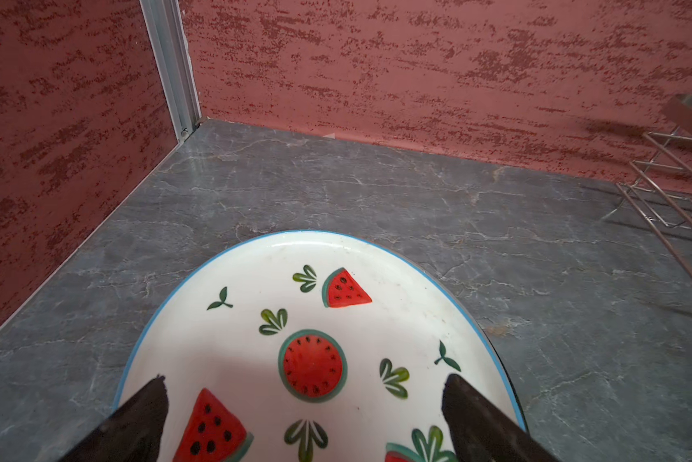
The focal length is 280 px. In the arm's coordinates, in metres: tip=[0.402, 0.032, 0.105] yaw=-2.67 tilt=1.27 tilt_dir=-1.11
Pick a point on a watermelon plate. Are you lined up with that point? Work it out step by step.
Watermelon plate: pixel (310, 330)
Going straight down, the gripper lands at: (296, 441)
Offset right in the image: about 0.008 m
Offset up in the image: about 0.056 m
Image right, in the arm's axes = (cos(yaw), sin(yaw)) = (cos(-2.67), sin(-2.67)) = (-0.891, -0.454)
Image up, in the arm's axes = (-sin(yaw), cos(yaw)) = (0.454, -0.891)
Move = offset right * image right + offset up * image up = 0.008 * (-0.891, -0.454) + 0.056 * (0.454, -0.891) = (0.018, -0.054) m
Target = tip + move = (0.402, 0.032) + (0.018, -0.054) = (0.420, -0.022) m
Length of the move = sqrt(0.018^2 + (-0.054)^2) = 0.057 m
Lined up (within 0.02 m)? 0.057 >= 0.02, so no
